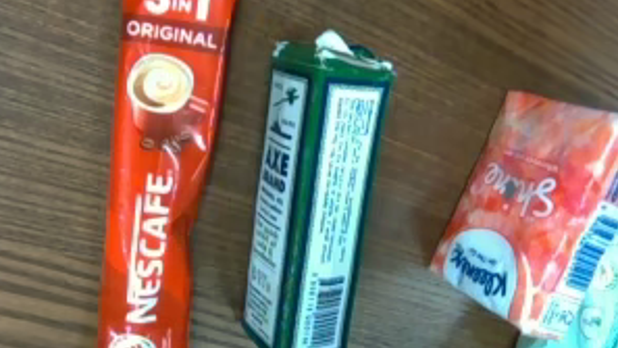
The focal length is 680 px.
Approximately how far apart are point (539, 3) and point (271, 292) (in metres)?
0.141

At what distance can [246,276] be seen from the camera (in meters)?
0.228

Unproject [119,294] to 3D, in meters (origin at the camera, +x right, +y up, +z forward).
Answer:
(-0.057, -0.037, 0.200)

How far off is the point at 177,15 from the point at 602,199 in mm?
137

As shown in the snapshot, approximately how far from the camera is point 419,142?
243mm

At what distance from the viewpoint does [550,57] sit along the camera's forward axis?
0.257 meters

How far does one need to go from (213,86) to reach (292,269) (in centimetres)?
5.7

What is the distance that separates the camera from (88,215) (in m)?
0.200

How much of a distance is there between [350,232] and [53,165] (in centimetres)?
8.9

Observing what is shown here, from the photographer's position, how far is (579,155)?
0.216 metres

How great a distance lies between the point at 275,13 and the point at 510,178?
0.318 feet

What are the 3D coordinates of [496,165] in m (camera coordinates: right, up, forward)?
(0.066, 0.002, 0.244)

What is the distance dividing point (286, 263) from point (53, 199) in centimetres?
7.1

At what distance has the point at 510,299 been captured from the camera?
0.218m

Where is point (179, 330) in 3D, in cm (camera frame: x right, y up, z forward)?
(-4.1, -4.9, 20.8)

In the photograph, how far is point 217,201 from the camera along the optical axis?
21.7cm

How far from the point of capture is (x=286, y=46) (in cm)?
20.6

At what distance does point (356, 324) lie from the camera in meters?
0.254

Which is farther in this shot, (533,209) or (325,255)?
(533,209)

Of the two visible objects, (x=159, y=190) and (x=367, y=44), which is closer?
(x=159, y=190)

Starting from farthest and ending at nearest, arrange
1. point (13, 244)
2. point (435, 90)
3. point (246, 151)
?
point (435, 90) → point (246, 151) → point (13, 244)

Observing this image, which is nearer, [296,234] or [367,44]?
[296,234]

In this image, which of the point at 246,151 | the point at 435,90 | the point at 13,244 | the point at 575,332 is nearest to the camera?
the point at 13,244
